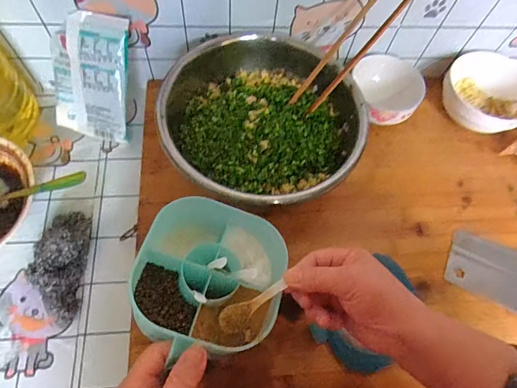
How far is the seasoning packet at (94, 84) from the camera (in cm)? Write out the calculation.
Edges: (91, 11), (88, 136)
Physical size ≈ 16.7 cm
Apparent size = √((91 − 88)² + (136 − 11)²) = 125 px
Focal length ≈ 370 px
Depth = focal length × physical size / apparent size = 370 × 16.7 / 125 = 49.4 cm
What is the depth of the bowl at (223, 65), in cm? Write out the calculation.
Edges: (155, 118), (367, 118)
Physical size ≈ 28.6 cm
Apparent size = 367 − 155 = 212 px
Depth = focal length × physical size / apparent size = 370 × 28.6 / 212 = 49.9 cm
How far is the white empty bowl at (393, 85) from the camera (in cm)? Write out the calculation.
Edges: (353, 79), (424, 80)
Physical size ≈ 10.7 cm
Apparent size = √((424 − 353)² + (80 − 79)²) = 71 px
Depth = focal length × physical size / apparent size = 370 × 10.7 / 71 = 55.8 cm
